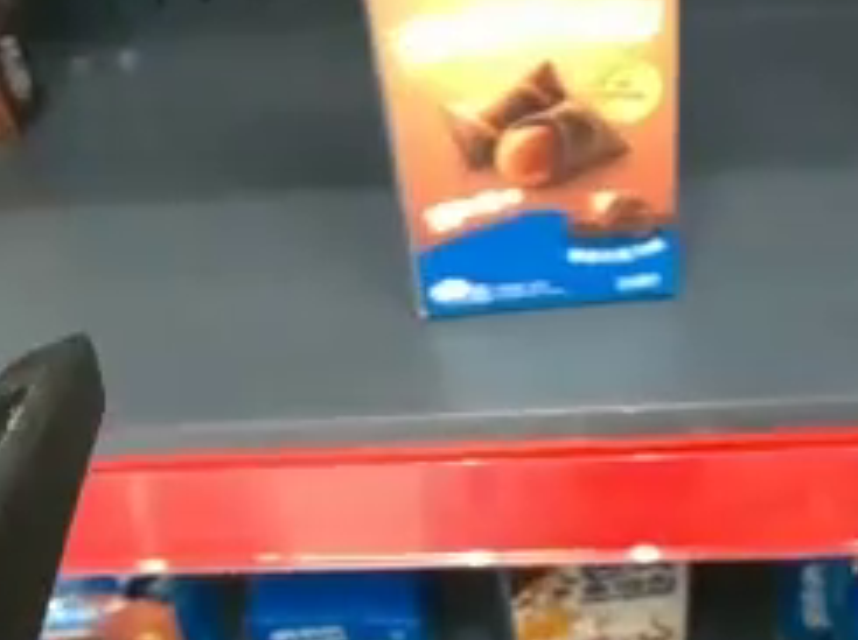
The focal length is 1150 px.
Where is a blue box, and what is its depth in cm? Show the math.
Position in the image: (520, 57)
Endpoints: (376, 63), (677, 52)
Apparent span = √((677 − 376)² + (63 − 52)²) = 301 px
Physical span ≈ 8.5 cm
Distance from the camera = focal length × physical span ÷ apparent span = 1150 × 8.5 ÷ 301 = 32.5 cm
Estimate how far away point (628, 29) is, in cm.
31.7
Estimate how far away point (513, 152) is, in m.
0.344
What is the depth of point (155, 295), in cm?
42.1
